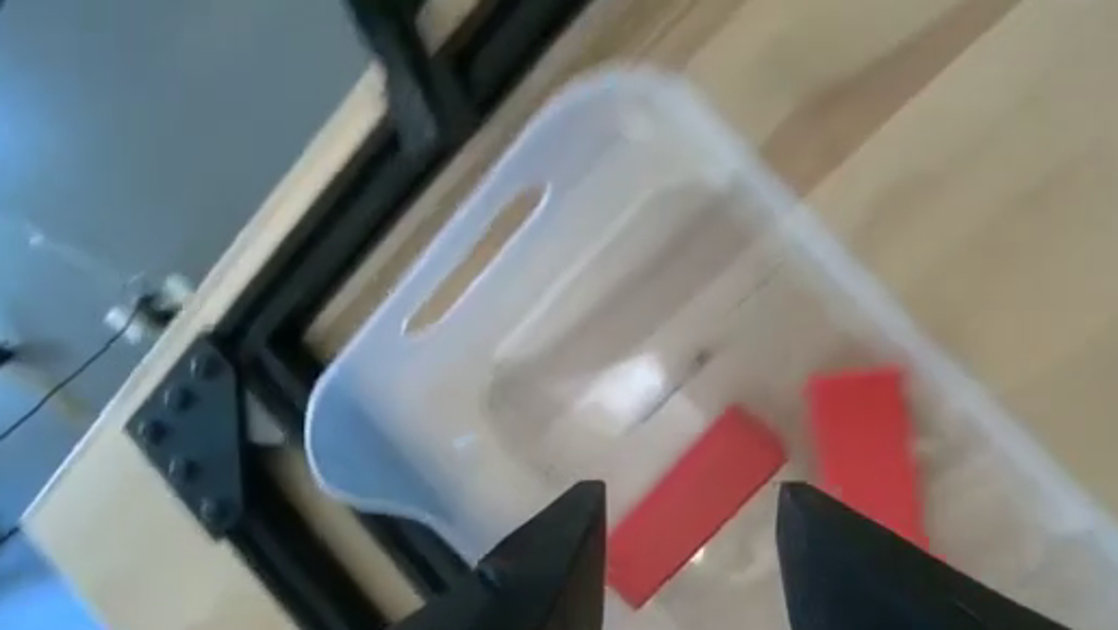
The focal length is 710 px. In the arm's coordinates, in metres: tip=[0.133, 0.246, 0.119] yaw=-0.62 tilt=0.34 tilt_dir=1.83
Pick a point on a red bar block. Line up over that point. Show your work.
Red bar block: pixel (728, 465)
Spot straight below the gripper: (776, 401)
Error right in the image ≈ -0.014 m
Error up in the image ≈ -0.018 m
Image right, in the arm's axes = (cos(yaw), sin(yaw)) = (cos(-0.62), sin(-0.62)) = (0.814, -0.581)
Image up, in the arm's axes = (-sin(yaw), cos(yaw)) = (0.581, 0.814)
Move = error right * image right + error up * image up = -0.014 * (0.814, -0.581) + (-0.018) * (0.581, 0.814) = (-0.022, -0.007) m
Goal = tip + move = (0.133, 0.246) + (-0.022, -0.007) = (0.111, 0.239) m
Distance to move = sqrt((-0.022)^2 + (-0.007)^2) = 0.023 m
Lined up before moving (within 0.02 m)? 0.023 >= 0.02, so no
